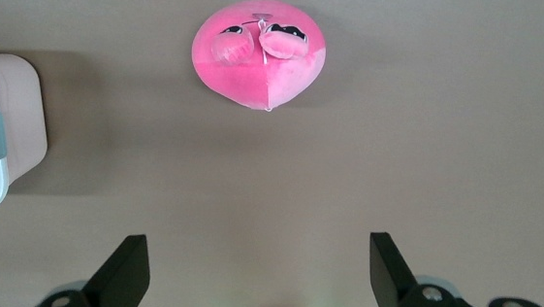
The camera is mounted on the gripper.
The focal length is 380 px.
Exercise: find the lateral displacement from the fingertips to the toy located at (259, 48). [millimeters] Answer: Left by 16 mm.
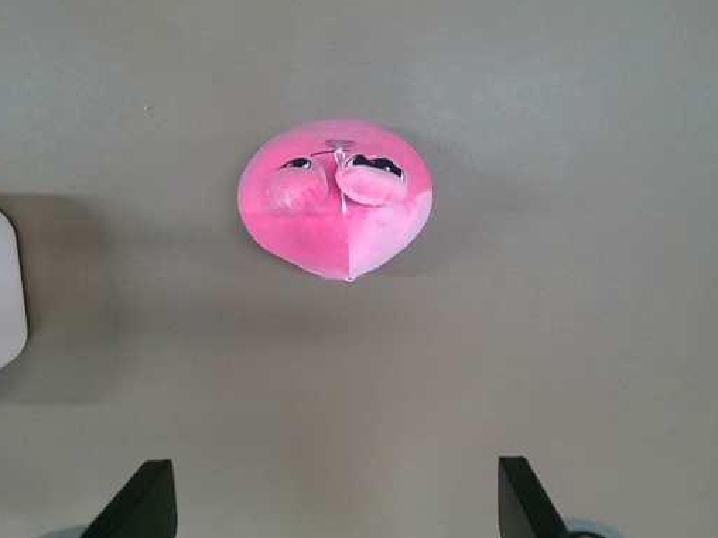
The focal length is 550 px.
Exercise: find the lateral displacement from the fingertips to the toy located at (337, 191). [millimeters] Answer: Left by 16 mm.
